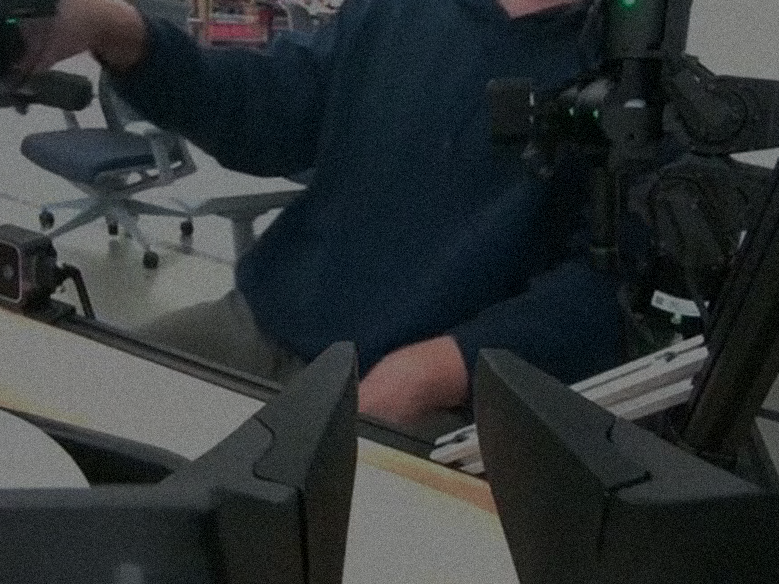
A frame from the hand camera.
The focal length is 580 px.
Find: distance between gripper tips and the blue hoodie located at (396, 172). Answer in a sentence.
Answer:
Distance from the claw tips to the blue hoodie located at (396, 172) is estimated at 42.1 cm.
